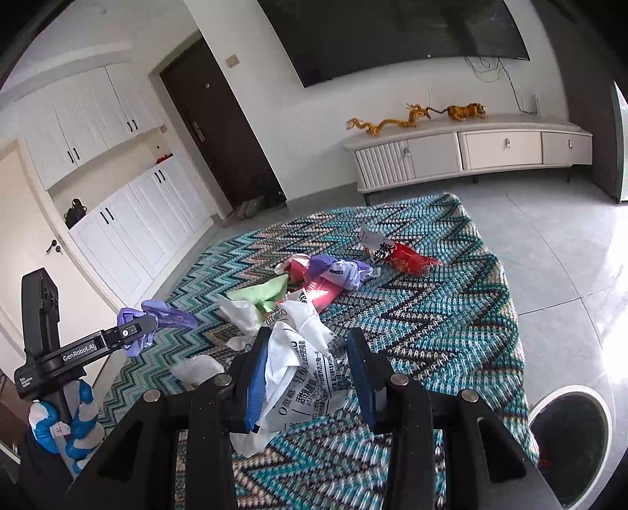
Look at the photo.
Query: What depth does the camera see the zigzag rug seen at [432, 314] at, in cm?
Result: Roughly 20 cm
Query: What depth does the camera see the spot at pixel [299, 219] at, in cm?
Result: Roughly 46 cm
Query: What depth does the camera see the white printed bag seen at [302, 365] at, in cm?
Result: Roughly 11 cm
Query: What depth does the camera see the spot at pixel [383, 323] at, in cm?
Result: Roughly 22 cm
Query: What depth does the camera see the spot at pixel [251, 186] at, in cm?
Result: Roughly 241 cm
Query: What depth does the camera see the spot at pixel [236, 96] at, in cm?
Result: Roughly 129 cm
